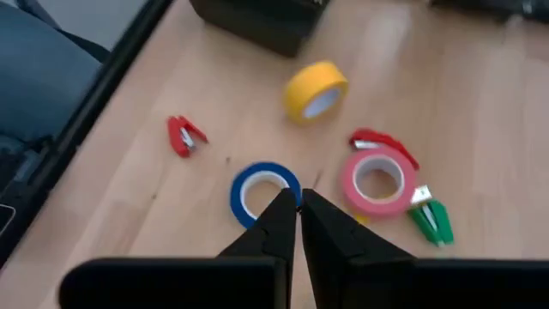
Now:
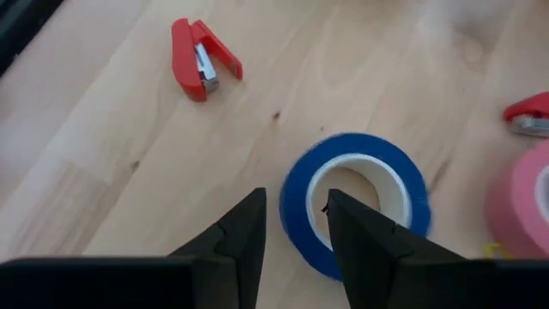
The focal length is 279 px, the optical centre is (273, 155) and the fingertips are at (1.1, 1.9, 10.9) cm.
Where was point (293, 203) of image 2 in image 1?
[235, 200]
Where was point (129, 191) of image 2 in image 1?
[153, 211]
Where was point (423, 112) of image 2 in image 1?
[308, 146]
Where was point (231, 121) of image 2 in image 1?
[204, 165]
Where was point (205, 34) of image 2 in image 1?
[185, 123]
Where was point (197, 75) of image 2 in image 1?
[183, 144]
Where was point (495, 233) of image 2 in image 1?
[347, 207]
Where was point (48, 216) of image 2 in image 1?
[109, 232]
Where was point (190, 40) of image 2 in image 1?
[177, 127]
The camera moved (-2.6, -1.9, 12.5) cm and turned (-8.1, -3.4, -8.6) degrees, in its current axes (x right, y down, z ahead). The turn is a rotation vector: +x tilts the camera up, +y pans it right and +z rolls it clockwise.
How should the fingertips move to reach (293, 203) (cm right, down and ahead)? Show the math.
Same point in image 1: (235, 200)
Lens distortion: small
Without the rotation = (235, 200) rotated by (8.1, 3.4, 8.6) degrees = (249, 155)
Shift in y = 155 - 203 = -48 px
Pixels from centre = 155 - 155 = 0 px
Depth = (focal length · move down - pixels from centre · move ahead) / shift = (279 · (-1.9) - 0 · 12.5) / (-48) = (-530.1 - 0) / (-48) = -530.1 / (-48) = 11.0 cm
Right of the camera = (x - centre x) · depth / focal length = (293 - 273) · 11.0 / 279 = 0.8 cm
Down from the camera = (y - centre y) · depth / focal length = (203 - 155) · 11.0 / 279 = 1.9 cm
From the fingertips = (right, down, depth) - fingertips = (0.8, 1.9, 11.0) - (1.1, 1.9, 10.9) = (-0.3, 0.0, 0.1) cm
Would closing now pinch that exact spot? yes
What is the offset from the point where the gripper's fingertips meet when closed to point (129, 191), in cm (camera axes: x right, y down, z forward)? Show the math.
Same point in image 1: (153, 211)
Lens distortion: small
Without the rotation = (153, 211) rotated by (8.1, 3.4, 8.6) degrees = (170, 154)
Shift in x = 170 - 129 = 41 px
Pixels from centre = 170 - 273 = -103 px
Depth = (focal length · move right - pixels from centre · move ahead) / shift = (279 · (-2.6) - (-103) · 12.5) / 41 = (-725.4 - (-1287.5)) / 41 = 562.1 / 41 = 13.7 cm
Right of the camera = (x - centre x) · depth / focal length = (129 - 273) · 13.7 / 279 = -7.1 cm
Down from the camera = (y - centre y) · depth / focal length = (191 - 155) · 13.7 / 279 = 1.8 cm
From the fingertips = (right, down, depth) - fingertips = (-7.1, 1.8, 13.7) - (1.1, 1.9, 10.9) = (-8.2, -0.1, 2.8) cm
Would closing now pinch that exact spot? no
